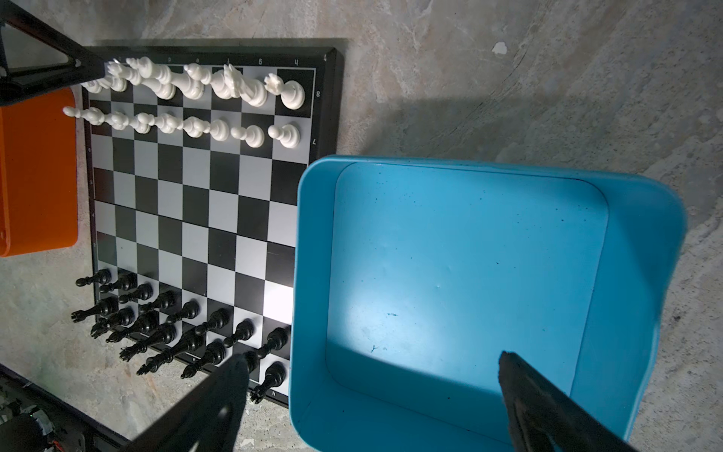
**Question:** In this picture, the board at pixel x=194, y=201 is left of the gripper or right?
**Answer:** Left

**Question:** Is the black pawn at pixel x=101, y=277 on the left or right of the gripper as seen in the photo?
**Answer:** Left

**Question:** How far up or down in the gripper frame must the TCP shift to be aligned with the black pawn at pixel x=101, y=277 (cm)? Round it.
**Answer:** 8 centimeters down

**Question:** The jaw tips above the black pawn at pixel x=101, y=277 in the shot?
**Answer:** No

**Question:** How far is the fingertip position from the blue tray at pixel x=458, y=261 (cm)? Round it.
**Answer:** 11 centimeters

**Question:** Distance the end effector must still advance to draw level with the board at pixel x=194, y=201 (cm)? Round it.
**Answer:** 15 centimeters

